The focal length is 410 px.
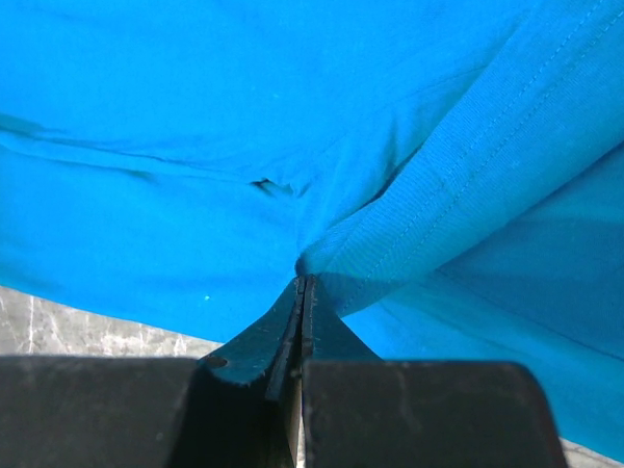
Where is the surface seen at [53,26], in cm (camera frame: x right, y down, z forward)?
(-14.7, -11.8, 23.5)

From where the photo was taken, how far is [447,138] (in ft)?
0.479

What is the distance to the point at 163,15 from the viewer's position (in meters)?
0.202

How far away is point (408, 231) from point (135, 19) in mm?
176

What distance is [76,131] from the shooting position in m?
0.243

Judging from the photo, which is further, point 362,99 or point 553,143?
point 362,99

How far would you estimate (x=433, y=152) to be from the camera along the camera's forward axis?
148 mm

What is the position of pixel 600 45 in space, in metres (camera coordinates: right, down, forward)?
(0.091, -0.059, 0.125)

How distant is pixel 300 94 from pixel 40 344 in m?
0.287

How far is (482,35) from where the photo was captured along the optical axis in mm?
148

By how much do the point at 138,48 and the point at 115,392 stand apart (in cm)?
22.4

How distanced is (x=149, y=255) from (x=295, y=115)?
4.94 inches

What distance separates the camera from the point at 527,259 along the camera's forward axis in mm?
161

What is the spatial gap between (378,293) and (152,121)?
151 mm

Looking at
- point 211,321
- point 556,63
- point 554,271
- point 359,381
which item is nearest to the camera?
point 359,381

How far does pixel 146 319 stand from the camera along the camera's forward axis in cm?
25.4

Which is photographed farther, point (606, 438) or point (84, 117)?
point (84, 117)

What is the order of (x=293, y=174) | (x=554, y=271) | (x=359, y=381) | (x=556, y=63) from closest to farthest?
(x=359, y=381) < (x=556, y=63) < (x=554, y=271) < (x=293, y=174)

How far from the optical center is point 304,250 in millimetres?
187

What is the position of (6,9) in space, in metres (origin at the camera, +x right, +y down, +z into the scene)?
(-0.180, -0.132, 0.245)

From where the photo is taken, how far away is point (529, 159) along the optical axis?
0.137 meters

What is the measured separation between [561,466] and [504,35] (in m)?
0.155

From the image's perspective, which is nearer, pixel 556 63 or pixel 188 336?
pixel 556 63
